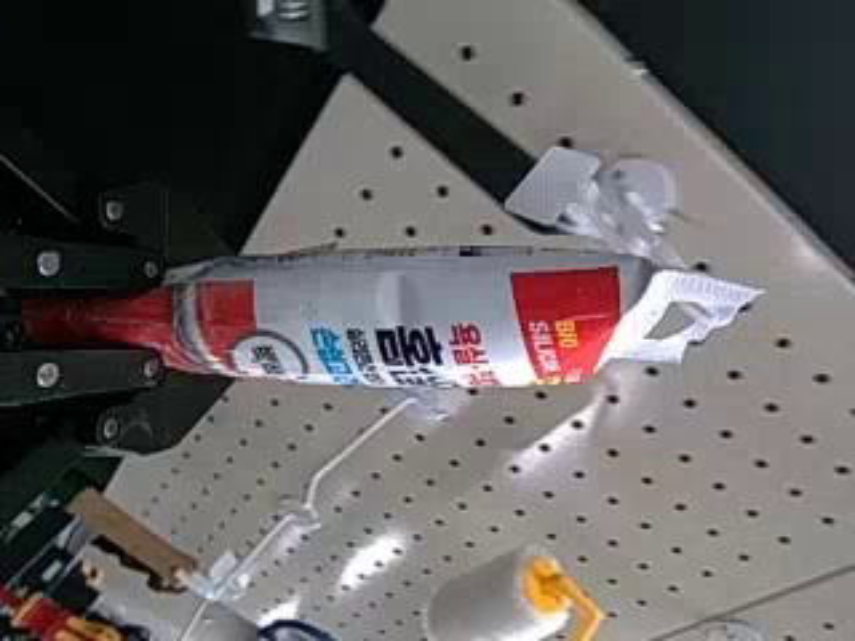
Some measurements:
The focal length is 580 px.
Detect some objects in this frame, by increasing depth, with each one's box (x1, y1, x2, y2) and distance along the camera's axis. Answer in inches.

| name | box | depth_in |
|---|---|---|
| white paint roller | [425, 545, 604, 641] | 10.9 |
| clear plastic hook | [401, 387, 452, 422] | 14.1 |
| clear plastic hook | [278, 494, 323, 531] | 17.9 |

